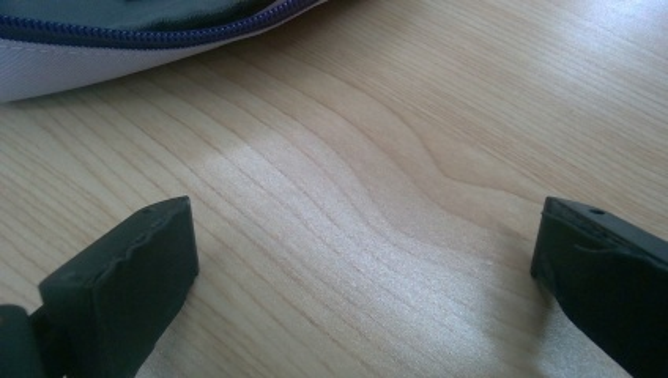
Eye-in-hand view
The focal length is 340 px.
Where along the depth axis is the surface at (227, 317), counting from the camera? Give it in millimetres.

90 millimetres.

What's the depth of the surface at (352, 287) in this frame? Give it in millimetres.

94 millimetres.

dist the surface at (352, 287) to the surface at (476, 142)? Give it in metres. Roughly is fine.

0.06 metres.

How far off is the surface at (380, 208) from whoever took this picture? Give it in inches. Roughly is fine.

4 inches.

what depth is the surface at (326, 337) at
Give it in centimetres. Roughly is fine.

9 centimetres.

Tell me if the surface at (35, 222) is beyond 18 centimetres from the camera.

No.

